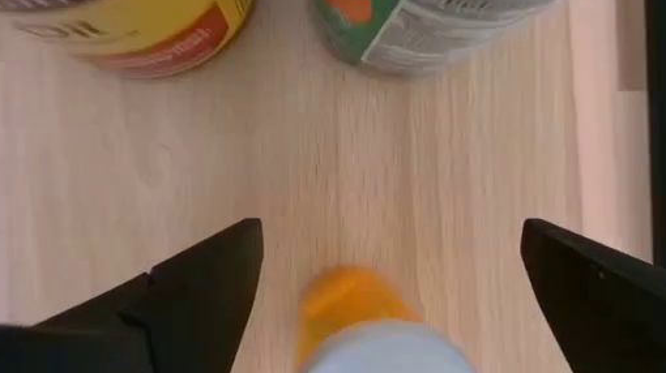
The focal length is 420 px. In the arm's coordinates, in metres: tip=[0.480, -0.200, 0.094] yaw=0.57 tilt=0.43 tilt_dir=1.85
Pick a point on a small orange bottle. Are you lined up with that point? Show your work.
Small orange bottle: at (367, 335)
Spot straight below the gripper: (371, 219)
Gap right in the picture ≈ -0.010 m
Gap up in the picture ≈ -0.018 m
Picture right, in the arm's axes = (cos(yaw), sin(yaw)) = (cos(0.57), sin(0.57)) = (0.842, 0.540)
Picture up, in the arm's axes = (-sin(yaw), cos(yaw)) = (-0.540, 0.842)
Move = gap right × picture right + gap up × picture up = -0.010 × (0.842, 0.540) + (-0.018) × (-0.540, 0.842) = (0.001, -0.021) m
Target = tip + move = (0.480, -0.200) + (0.001, -0.021) = (0.481, -0.221) m
Length of the move = √(0.001² + (-0.021)²) = 0.021 m
Lined up (within 0.02 m)? 0.021 ≥ 0.02, so no
